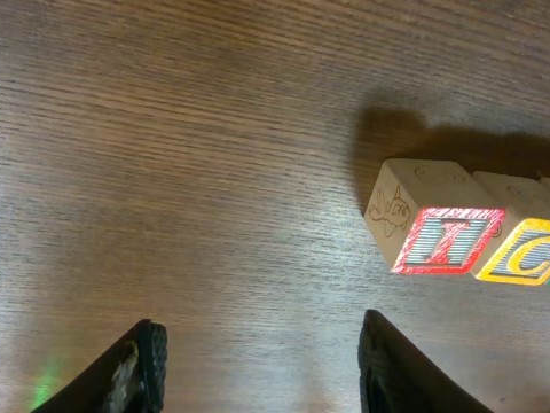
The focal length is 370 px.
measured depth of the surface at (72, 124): 11.6 cm.
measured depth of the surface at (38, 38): 10.0 cm.
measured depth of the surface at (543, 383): 27.2 cm.
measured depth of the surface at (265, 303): 18.2 cm.
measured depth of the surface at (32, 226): 13.7 cm.
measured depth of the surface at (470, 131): 13.9 cm.
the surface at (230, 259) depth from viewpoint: 16.1 cm.
